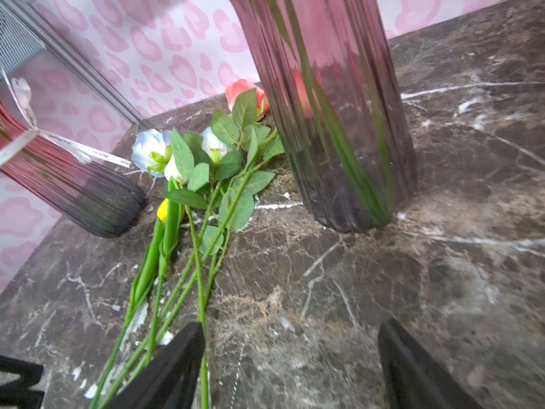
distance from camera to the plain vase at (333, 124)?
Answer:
Close to 5.5in.
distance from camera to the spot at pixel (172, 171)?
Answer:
Close to 13.6in.
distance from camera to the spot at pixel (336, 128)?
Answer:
Close to 5.5in.
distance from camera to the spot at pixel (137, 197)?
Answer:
Close to 16.3in.
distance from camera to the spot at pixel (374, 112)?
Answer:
Close to 5.2in.
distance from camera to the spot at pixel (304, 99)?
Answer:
Close to 5.2in.
